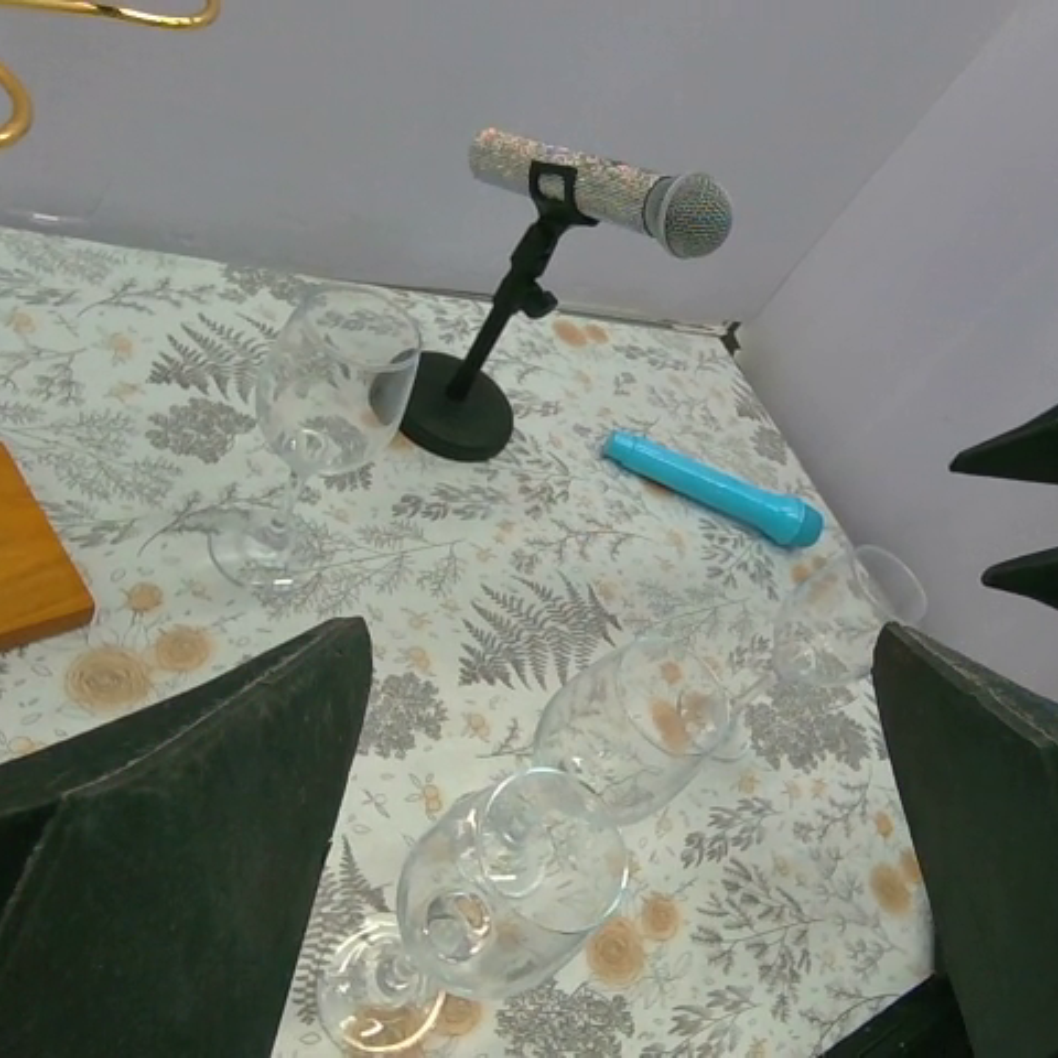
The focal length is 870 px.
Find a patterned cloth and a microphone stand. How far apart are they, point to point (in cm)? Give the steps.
Patterned cloth: pixel (772, 926), depth ~ 59.2 cm
Microphone stand: pixel (459, 417), depth ~ 71.3 cm
Offset across the image ~ 43.7 cm
Depth offset = 71.3 - 59.2 = 12.1 cm
Distance = sqrt(offset across the image**2 + depth offset**2) = sqrt(43.7**2 + 12.1**2) = 45.3 cm
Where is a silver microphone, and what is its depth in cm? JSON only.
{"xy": [684, 210], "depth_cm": 51.9}
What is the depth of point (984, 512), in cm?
88.1
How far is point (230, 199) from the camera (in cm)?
68.4
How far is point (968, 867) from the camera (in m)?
0.11
